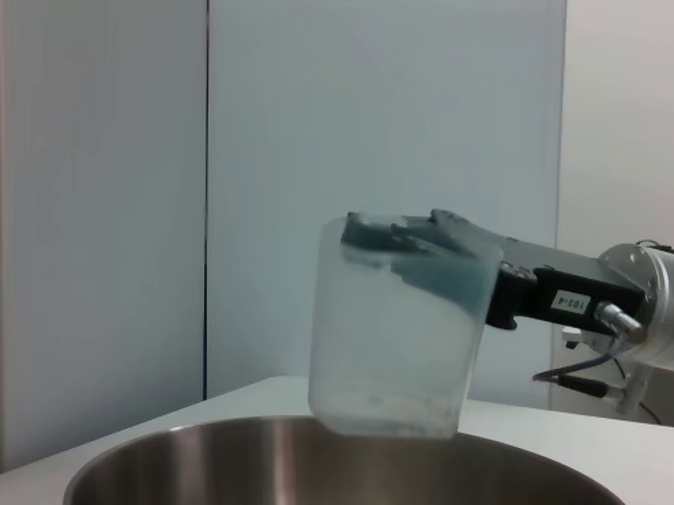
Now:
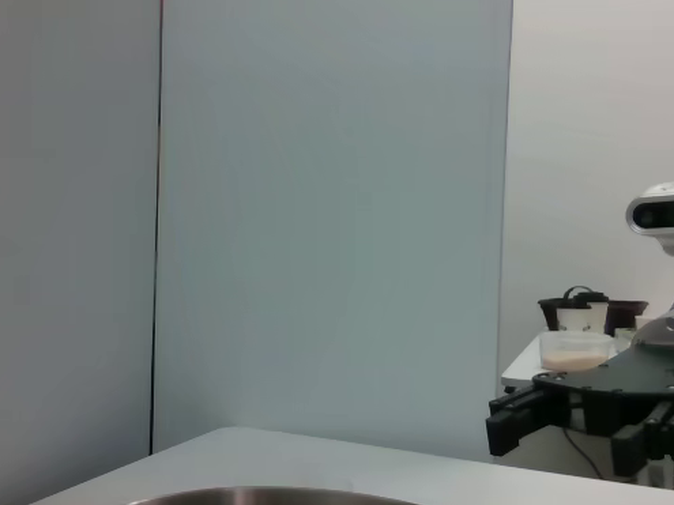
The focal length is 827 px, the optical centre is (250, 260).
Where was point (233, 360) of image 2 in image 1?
[283, 309]
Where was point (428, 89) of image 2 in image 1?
[480, 28]
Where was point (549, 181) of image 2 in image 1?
[615, 132]
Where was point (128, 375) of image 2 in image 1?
[180, 323]
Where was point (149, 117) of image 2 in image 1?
[196, 67]
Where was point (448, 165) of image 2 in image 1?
[501, 107]
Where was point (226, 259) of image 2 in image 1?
[275, 209]
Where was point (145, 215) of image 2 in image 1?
[193, 166]
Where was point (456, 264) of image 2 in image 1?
[509, 209]
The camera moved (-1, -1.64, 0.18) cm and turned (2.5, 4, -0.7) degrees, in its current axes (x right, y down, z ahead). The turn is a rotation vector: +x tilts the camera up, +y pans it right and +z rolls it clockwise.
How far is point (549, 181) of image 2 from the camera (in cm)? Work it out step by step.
Match in image 1: (615, 132)
Lens distortion: small
Corrected for the turn = (615, 132) rotated by (-2.5, -4, 0.7) degrees = (547, 176)
Shift in y = 176 − 181 = -5 px, too small to triangulate
Estimated depth ≈ 245.5 cm
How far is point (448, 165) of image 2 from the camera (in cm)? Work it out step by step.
Match in image 1: (501, 107)
Lens distortion: small
Corrected for the turn = (501, 107) rotated by (-2.5, -4, 0.7) degrees = (439, 149)
Shift in y = 149 − 165 = -16 px
Pixels from centre = 149 − 260 = -111 px
Depth = (focal length × move down − pixels from centre × move ahead) / shift = (827 × (-1.64) − (-111) × 0.18) / (-16) = (-1356.28 − (-19.98)) / (-16) = -1336.3 / (-16) = 83.5 cm
